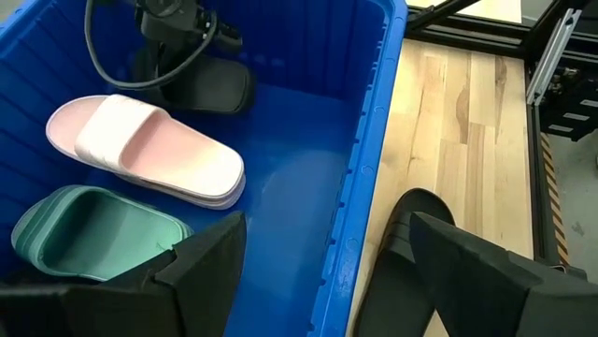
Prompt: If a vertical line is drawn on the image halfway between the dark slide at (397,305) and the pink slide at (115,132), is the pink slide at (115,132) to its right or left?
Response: Left

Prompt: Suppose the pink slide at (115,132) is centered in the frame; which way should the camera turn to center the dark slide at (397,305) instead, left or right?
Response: Right

